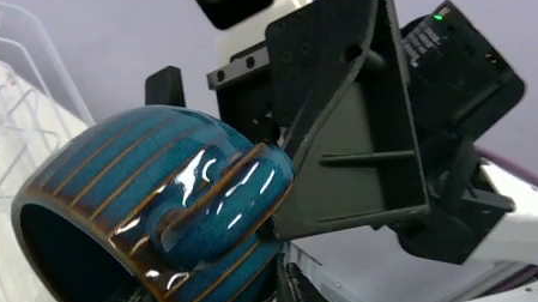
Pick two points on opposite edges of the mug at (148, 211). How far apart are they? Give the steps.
True span ~ 7.5 cm
Edges: (62, 148), (269, 301)
Span in pixels = sqrt((269 - 62)**2 + (301 - 148)**2) = 257 px
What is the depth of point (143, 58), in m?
0.640
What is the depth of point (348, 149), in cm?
17.1
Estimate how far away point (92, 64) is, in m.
0.655
